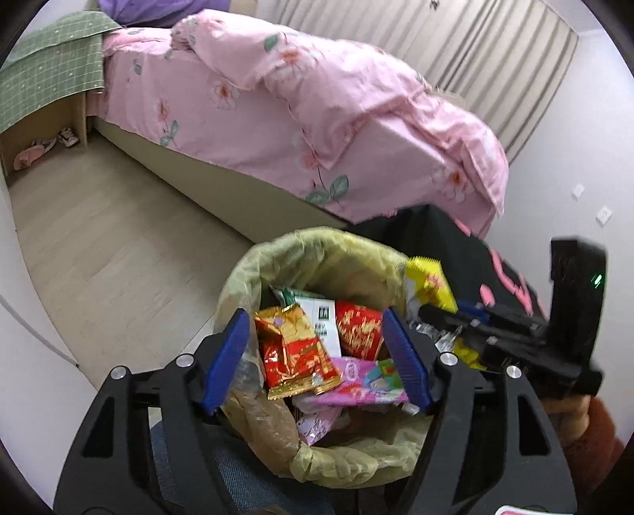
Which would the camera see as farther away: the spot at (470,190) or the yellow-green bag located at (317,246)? The spot at (470,190).
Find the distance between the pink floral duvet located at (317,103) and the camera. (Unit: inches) 15.3 inches.
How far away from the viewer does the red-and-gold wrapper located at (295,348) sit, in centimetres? 17.8 centimetres.
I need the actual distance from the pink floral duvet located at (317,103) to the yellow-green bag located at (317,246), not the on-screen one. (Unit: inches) 12.2 inches.
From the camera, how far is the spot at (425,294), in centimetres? 17.8 centimetres.
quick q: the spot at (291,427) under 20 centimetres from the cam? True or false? True.
